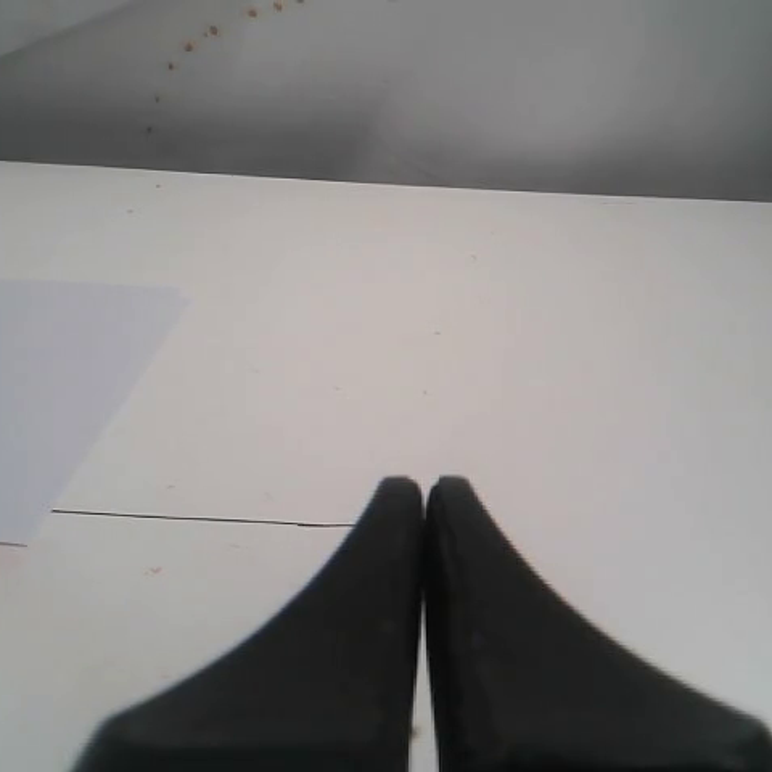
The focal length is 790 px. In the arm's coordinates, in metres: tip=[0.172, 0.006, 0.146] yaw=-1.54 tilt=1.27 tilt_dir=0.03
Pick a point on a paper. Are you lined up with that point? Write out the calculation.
Paper: pixel (15, 369)
Spot straight below the gripper: below the image
Offset right in the image ≈ -0.210 m
Offset up in the image ≈ 0.267 m
Image right, in the arm's axes = (cos(yaw), sin(yaw)) = (cos(-1.54), sin(-1.54)) = (0.031, -1.000)
Image up, in the arm's axes = (-sin(yaw), cos(yaw)) = (1.000, 0.031)
Move = offset right × image right + offset up × image up = -0.210 × (0.031, -1.000) + 0.267 × (1.000, 0.031) = (0.260, 0.218) m
New position = tip + move = (0.172, 0.006) + (0.260, 0.218) = (0.432, 0.224) m
Distance to move = √(0.260² + 0.218²) = 0.339 m
Lined up (within 0.02 m)? 0.339 ≥ 0.02, so no
